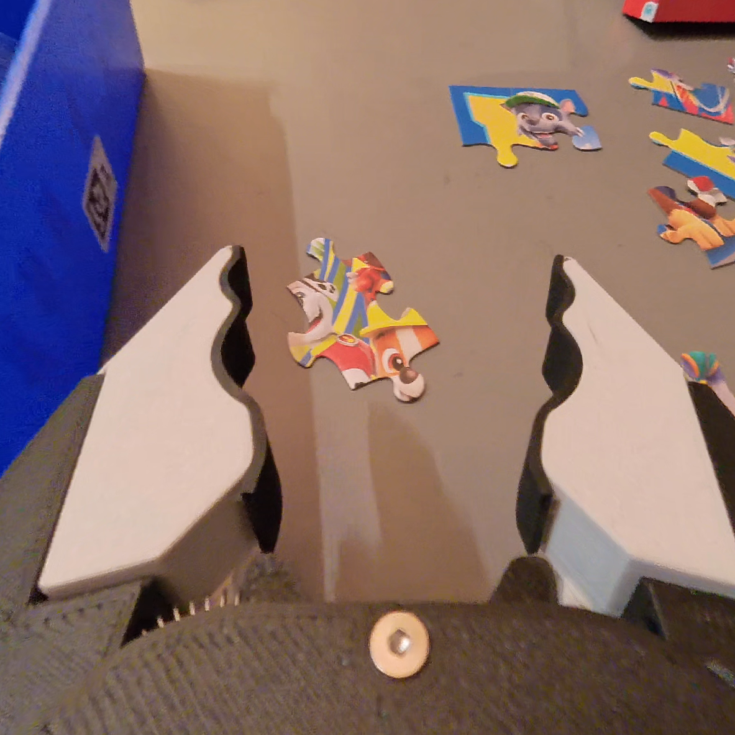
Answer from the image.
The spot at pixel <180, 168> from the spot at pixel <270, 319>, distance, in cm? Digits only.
10.3
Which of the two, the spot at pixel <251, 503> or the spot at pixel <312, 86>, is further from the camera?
spot at pixel <312, 86>
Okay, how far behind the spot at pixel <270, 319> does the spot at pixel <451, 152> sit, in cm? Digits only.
5.4
